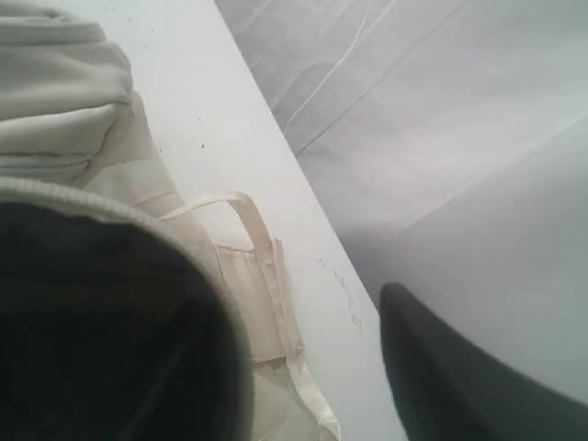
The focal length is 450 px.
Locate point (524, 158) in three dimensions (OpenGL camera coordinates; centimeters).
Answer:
(21.2, 3.9, -41.9)

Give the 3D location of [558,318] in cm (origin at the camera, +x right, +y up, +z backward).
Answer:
(25.0, -11.0, -43.1)

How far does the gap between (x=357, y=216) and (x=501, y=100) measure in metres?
0.225

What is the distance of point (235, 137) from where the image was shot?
51.0 centimetres

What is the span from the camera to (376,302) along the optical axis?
0.570 metres

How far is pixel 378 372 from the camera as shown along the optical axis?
47.0 cm

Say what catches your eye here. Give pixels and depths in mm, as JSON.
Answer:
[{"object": "satiny cream strap", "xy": [265, 257], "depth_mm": 444}]

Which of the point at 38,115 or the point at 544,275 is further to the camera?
the point at 544,275

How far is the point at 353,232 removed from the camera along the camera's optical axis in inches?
23.50

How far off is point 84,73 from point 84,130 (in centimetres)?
3.0

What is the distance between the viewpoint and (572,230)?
0.402 metres

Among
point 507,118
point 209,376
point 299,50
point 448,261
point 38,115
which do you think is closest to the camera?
point 209,376

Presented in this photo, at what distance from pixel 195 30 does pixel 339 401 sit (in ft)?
1.440

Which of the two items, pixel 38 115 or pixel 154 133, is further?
pixel 154 133

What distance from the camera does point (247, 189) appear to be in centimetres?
48.4

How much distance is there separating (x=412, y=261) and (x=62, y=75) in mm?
425

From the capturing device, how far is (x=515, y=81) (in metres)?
0.412

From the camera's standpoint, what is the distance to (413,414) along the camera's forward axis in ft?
0.311
